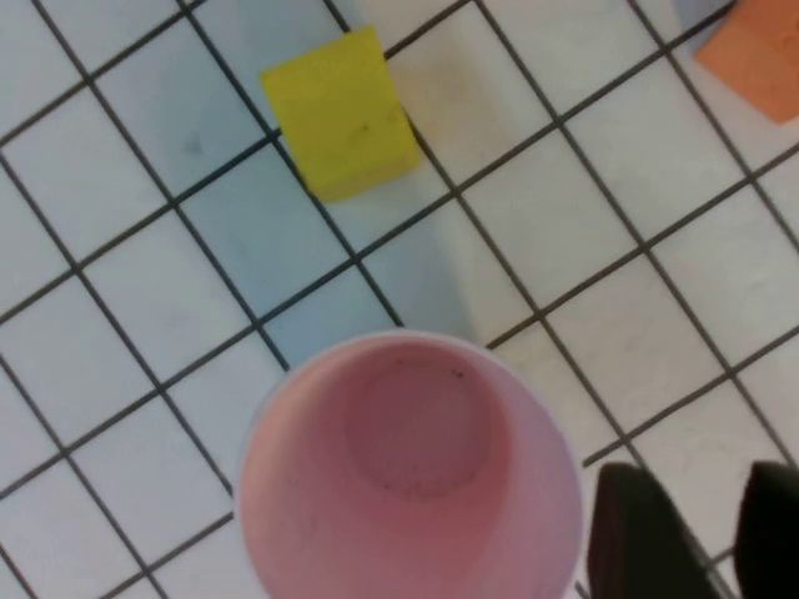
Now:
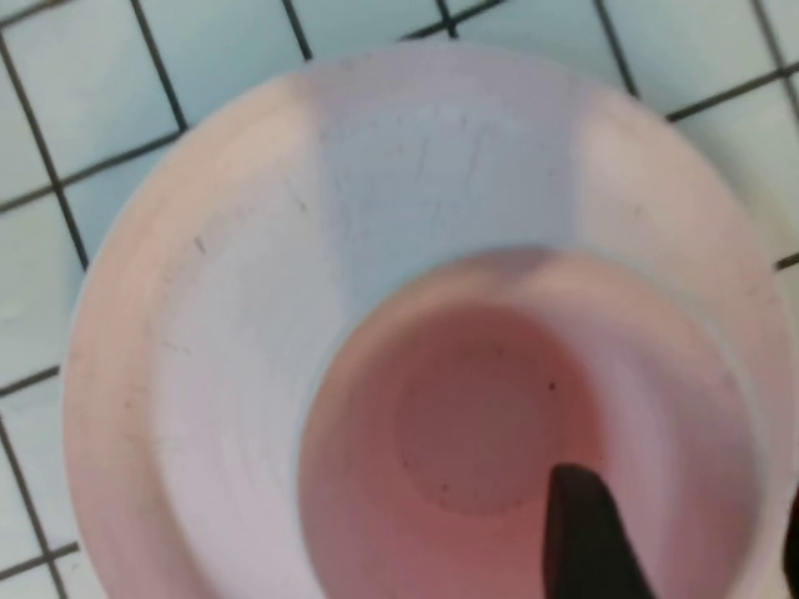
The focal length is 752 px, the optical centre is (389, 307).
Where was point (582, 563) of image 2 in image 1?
on the gripper
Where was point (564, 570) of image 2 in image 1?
on the gripper
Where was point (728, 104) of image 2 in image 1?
out of view
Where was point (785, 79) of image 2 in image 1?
out of view
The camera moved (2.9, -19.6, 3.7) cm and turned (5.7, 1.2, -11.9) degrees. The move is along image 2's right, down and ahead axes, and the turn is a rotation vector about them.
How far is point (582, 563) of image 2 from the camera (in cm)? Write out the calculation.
In image 1: it moves with the camera, so can't triangulate
Depth by eye ≈ 8.0 cm
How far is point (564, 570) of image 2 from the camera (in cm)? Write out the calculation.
In image 1: it moves with the camera, so can't triangulate
Depth by eye ≈ 7.8 cm
